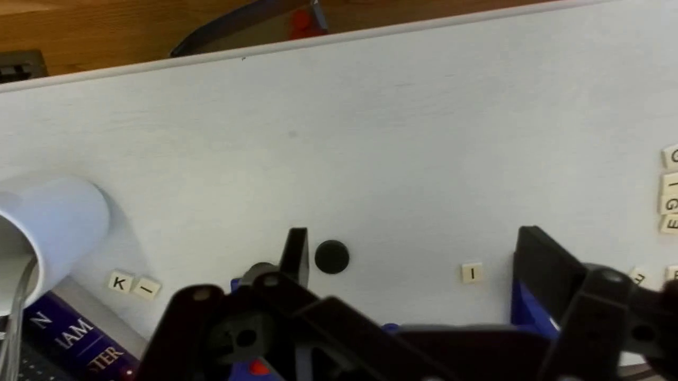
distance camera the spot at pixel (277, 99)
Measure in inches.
12.3
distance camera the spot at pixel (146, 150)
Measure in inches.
12.7
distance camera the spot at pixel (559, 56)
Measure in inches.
12.0
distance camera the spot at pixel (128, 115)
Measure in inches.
12.4
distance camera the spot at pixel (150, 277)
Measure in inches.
14.1
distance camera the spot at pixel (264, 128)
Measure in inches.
12.6
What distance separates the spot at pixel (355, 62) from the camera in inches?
12.0
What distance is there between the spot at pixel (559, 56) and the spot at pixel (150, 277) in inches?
15.7
